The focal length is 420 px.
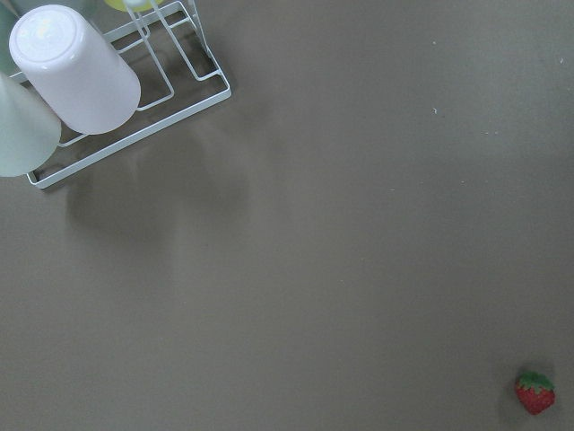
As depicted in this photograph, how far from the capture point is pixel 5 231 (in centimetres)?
42.0

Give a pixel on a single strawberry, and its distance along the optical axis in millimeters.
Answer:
[535,392], 366 millimeters

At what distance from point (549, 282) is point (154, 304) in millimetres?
388

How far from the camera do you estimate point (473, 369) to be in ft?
1.280

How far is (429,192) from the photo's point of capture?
1.422 feet

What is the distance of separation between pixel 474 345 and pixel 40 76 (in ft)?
1.402

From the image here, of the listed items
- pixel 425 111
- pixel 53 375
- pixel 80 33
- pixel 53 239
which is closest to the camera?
pixel 80 33

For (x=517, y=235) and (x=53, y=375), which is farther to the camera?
(x=517, y=235)

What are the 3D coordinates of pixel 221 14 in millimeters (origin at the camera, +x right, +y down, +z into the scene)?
(-76, -237, 487)

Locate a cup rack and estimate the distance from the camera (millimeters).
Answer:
(136, 136), 437 millimeters

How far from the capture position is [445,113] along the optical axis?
0.456m

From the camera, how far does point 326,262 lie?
0.414 meters

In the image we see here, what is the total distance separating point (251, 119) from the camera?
0.453 m

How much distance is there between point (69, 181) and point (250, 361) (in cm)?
26.1

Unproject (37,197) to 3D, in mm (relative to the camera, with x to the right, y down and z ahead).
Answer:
(-258, -21, 429)

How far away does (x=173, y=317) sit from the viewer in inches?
15.75

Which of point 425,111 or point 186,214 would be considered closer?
point 186,214

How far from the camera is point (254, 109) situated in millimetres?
456

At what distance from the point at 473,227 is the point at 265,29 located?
319 mm
